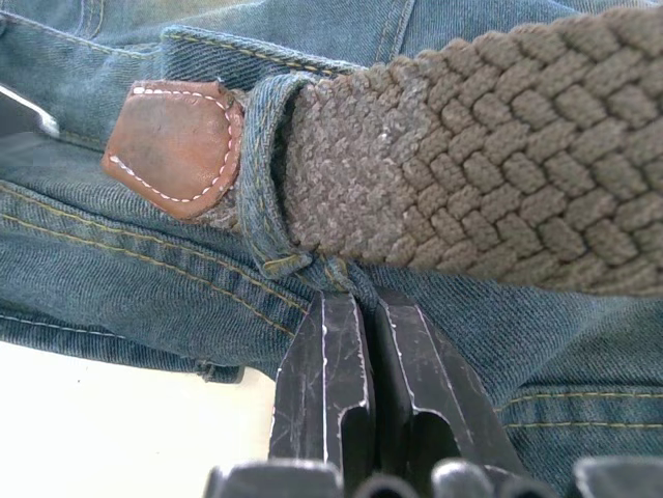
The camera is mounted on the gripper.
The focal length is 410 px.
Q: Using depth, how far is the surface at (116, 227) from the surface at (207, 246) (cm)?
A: 2.8 cm.
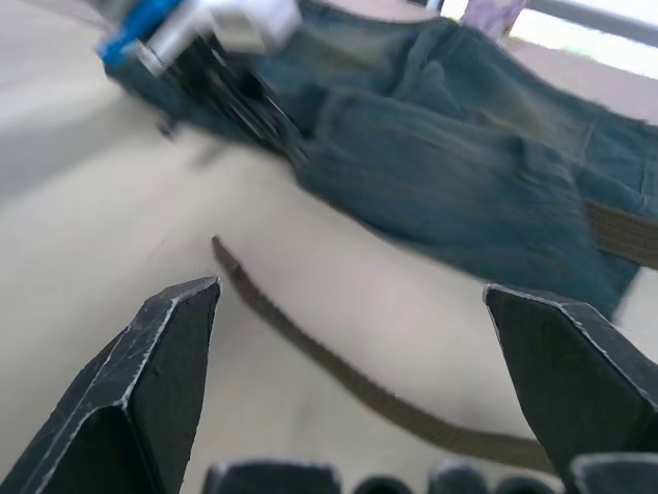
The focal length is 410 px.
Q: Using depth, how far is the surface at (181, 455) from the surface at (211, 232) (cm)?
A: 19.2 cm.
